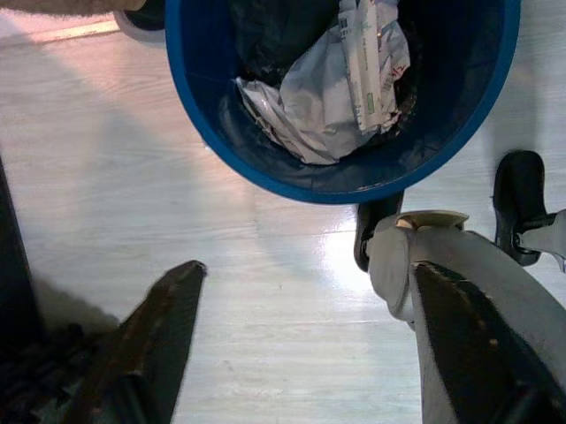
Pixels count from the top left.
Operator: How much distance lies between point x=351, y=145 and point x=377, y=232, point to point? [centimeters]
Robot: around 12.0cm
Operator: From where this photo was taken, how far away is point x=377, y=232? [centimeters]
Robot: around 37.3cm
Operator: Not the pixel distance, the real one: how far is point x=33, y=301 from point x=109, y=240? [centimeters]
Robot: around 21.5cm
Operator: Next: point x=109, y=240 or point x=502, y=185, which is closer to the camera?
Robot: point x=502, y=185
Operator: Who is nearer to the camera, point x=351, y=145 or point x=33, y=301?
Robot: point x=351, y=145
Operator: What's the depth to point x=23, y=245? [centimeters]
Robot: around 67.0cm
Operator: Let me know the depth of point x=165, y=407. [centimeters]
Robot: around 7.6cm
